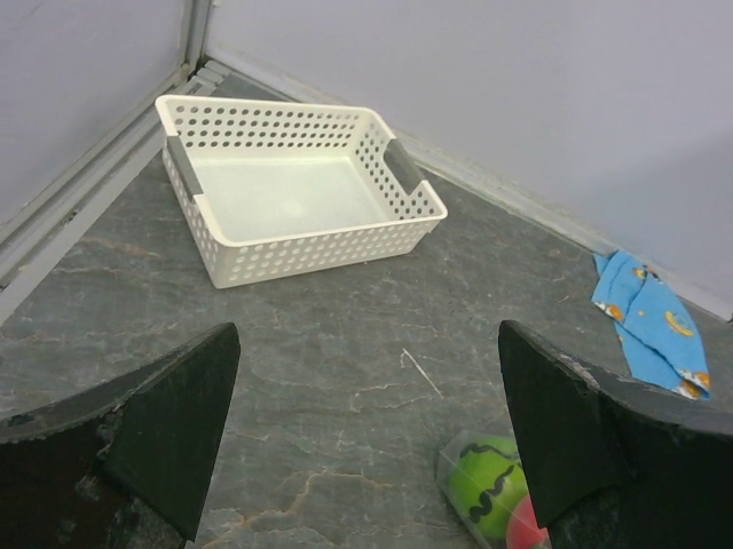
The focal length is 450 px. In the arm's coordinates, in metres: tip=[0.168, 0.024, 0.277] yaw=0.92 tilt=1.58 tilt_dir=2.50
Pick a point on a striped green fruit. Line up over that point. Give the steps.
Striped green fruit: pixel (490, 498)
Where the gripper would land: (217, 510)
Gap right in the picture ≈ 0.204 m
Gap up in the picture ≈ 0.013 m
Picture right, in the arm's axes = (cos(yaw), sin(yaw)) = (cos(0.92), sin(0.92)) = (0.606, 0.796)
Picture up, in the arm's axes = (-sin(yaw), cos(yaw)) = (-0.796, 0.606)
Move = gap right · picture right + gap up · picture up = 0.204 · (0.606, 0.796) + 0.013 · (-0.796, 0.606) = (0.113, 0.170) m
Goal = tip + move = (0.168, 0.024) + (0.113, 0.170) = (0.281, 0.194) m
Distance to move = √(0.113² + 0.170²) = 0.204 m
Lined up before moving (within 0.02 m)? 0.204 ≥ 0.02, so no
